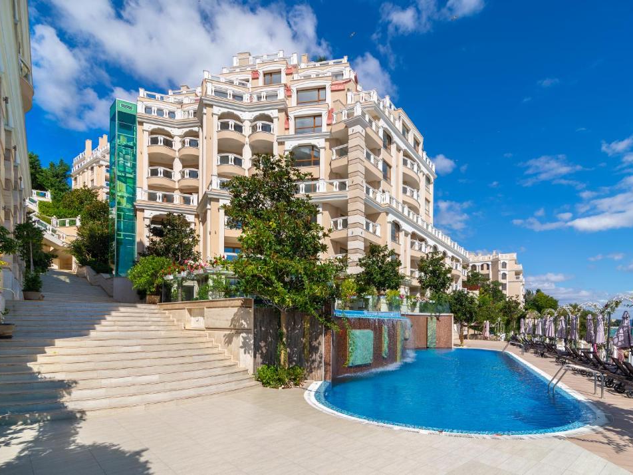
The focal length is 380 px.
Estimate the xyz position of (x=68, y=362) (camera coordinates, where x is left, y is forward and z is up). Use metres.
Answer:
(6.88, 10.42, -3.46)

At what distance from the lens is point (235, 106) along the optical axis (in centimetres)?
3101

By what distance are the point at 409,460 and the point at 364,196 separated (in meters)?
22.7

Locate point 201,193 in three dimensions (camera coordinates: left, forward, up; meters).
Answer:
(9.30, 30.61, 3.54)

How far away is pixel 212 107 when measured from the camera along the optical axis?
30416mm

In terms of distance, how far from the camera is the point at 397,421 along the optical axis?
32.7 ft

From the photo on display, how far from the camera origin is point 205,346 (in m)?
13.9

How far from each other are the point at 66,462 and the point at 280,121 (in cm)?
2868

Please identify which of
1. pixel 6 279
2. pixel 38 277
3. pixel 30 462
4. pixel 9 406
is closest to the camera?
pixel 30 462

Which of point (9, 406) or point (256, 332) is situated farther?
point (256, 332)

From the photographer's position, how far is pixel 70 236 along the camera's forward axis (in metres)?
37.6

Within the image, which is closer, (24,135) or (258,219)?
(258,219)

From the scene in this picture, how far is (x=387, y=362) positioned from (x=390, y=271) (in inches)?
264

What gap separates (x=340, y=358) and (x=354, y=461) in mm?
9363

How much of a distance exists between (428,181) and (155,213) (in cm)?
2993

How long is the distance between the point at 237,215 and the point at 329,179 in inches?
731

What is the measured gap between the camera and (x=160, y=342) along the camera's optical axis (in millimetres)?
13390

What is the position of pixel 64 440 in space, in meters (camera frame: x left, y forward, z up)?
(4.82, 7.17, -3.88)

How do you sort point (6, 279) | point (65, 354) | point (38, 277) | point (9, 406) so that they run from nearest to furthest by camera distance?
point (9, 406)
point (65, 354)
point (6, 279)
point (38, 277)

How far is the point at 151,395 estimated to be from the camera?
10027 millimetres

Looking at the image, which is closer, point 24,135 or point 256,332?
point 256,332

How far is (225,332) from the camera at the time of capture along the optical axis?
13.8 metres

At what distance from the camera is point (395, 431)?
8.03 metres
